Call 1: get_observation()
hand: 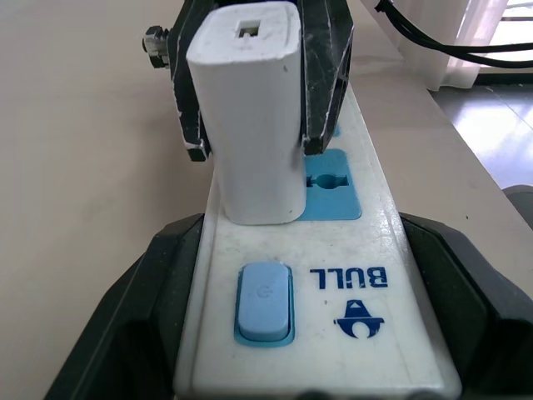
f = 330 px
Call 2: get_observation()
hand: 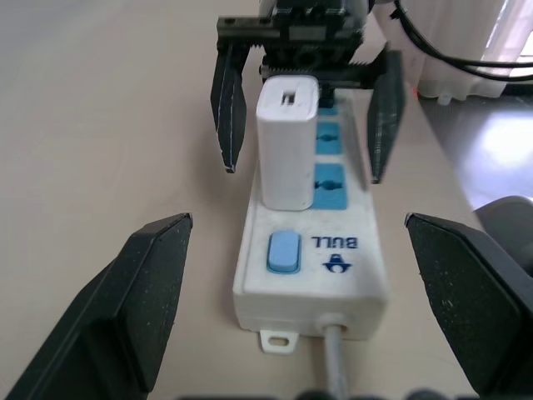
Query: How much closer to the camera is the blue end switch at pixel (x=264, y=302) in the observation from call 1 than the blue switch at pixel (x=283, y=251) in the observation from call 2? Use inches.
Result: 2.1
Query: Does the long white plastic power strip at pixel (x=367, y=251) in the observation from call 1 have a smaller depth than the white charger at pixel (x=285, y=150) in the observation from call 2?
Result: yes
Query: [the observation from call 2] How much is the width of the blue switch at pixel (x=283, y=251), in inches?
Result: 0.5
